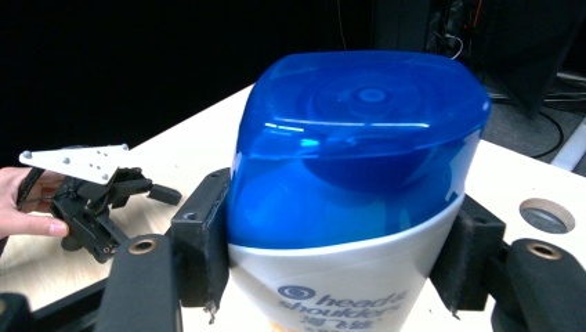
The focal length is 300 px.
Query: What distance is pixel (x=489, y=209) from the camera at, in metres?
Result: 0.339 metres
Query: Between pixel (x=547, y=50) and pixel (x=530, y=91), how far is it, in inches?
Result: 7.0 inches
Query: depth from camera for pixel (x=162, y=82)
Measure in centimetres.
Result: 93.0 centimetres
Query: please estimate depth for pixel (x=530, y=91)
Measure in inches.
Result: 47.1 inches
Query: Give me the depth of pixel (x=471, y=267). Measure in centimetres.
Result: 7.1 centimetres
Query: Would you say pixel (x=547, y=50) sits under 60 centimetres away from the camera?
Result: no
